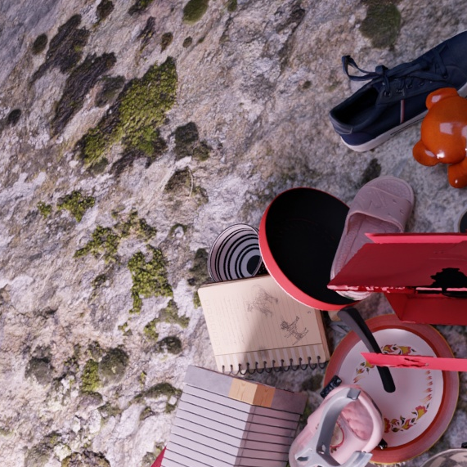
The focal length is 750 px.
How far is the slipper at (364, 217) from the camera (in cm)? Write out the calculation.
Opposite edges: (393, 176), (346, 297)
Actual size across the view: about 20.1 cm
Apparent size = sqrt((393 - 346)^2 + (297 - 176)^2) = 130 px
Depth = focal length * actual size / apparent size = 750 * 20.1 / 130 = 116.0 cm
